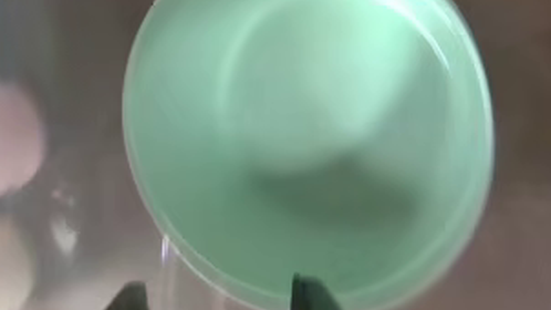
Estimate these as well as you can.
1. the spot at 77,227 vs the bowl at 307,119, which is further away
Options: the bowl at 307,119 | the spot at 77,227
the spot at 77,227
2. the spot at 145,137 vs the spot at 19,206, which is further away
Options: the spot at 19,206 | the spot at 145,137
the spot at 19,206
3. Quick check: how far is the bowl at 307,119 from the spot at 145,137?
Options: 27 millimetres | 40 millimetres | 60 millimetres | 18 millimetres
60 millimetres
